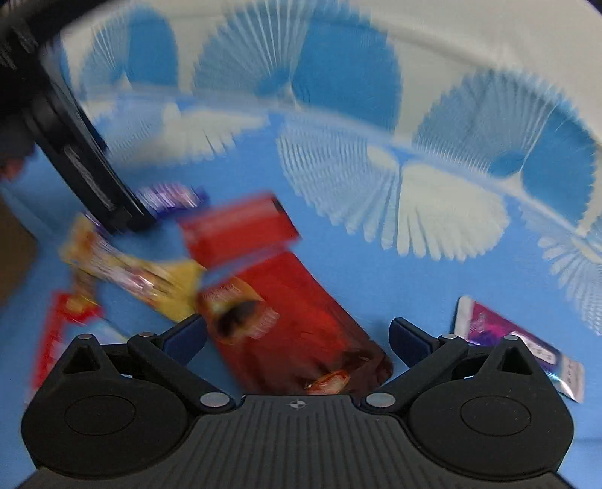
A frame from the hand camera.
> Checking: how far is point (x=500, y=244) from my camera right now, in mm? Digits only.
219
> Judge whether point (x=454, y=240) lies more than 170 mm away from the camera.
Yep.
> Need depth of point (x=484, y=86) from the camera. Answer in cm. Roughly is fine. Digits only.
22
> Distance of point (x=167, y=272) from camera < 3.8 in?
Nope.
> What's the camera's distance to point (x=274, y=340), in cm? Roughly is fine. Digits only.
15
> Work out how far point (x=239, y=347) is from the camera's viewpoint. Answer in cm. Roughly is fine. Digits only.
15
